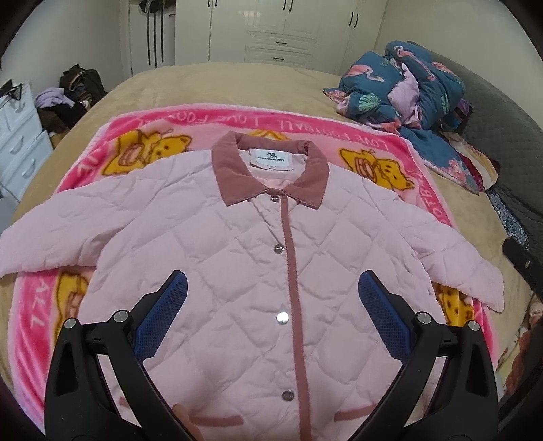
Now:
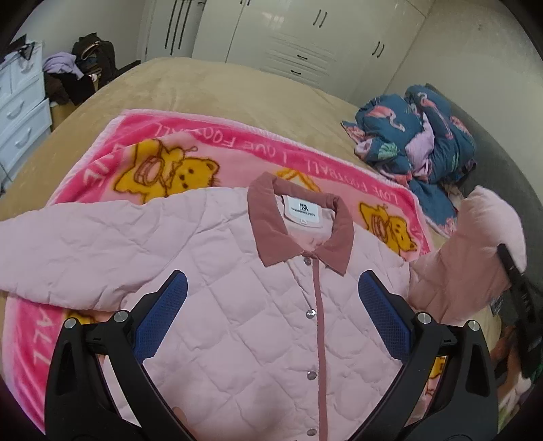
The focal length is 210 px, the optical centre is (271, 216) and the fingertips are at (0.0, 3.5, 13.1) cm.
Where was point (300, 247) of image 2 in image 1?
[265, 186]
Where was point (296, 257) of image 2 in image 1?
[260, 195]
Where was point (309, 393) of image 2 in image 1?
[280, 340]
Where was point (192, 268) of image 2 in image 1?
[159, 215]
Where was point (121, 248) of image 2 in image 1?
[103, 210]
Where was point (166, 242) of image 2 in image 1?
[139, 198]
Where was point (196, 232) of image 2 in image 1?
[164, 186]
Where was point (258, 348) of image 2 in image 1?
[217, 285]
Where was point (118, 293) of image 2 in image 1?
[95, 243]
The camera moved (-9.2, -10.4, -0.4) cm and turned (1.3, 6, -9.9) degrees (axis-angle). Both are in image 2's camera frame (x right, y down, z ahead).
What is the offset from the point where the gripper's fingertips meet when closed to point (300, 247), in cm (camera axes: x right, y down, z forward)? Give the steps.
Match in image 1: (265, 186)
Lens distortion: small
Without the rotation = (265, 186) rotated by (-1.3, -6, 9.9) degrees = (248, 188)
Parallax in y = 188 - 247 = -59 px
Pixels from centre = 188 - 216 = -28 px
Depth = (focal length * move down - pixels from centre * move ahead) / parallax = (210 * (-10.4) - (-28) * (-0.4)) / (-59) = (-2184 - 11.2) / (-59) = -2195.2 / (-59) = 37.2 cm
Right of the camera ~ 5.3 cm
Down from the camera ~ 5.7 cm
From the fingertips = (right, down, depth) - fingertips = (5.3, 5.7, 37.2) - (0.0, 3.5, 13.1) = (5.3, 2.2, 24.1) cm
Between the fingers? no
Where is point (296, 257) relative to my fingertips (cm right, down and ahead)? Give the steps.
Match in image 1: (260, 195)
Lens distortion: small
Without the rotation = (260, 195) rotated by (-1.3, -6, 9.9) degrees = (241, 196)
Parallax in y = 196 - 257 = -61 px
Pixels from centre = 196 - 216 = -20 px
Depth = (focal length * move down - pixels from centre * move ahead) / parallax = (210 * (-10.4) - (-20) * (-0.4)) / (-61) = (-2184 - 8) / (-61) = -2192 / (-61) = 35.9 cm
Right of the camera ~ 4.3 cm
Down from the camera ~ 7.3 cm
From the fingertips = (right, down, depth) - fingertips = (4.3, 7.3, 35.9) - (0.0, 3.5, 13.1) = (4.3, 3.8, 22.8) cm
Between the fingers? no
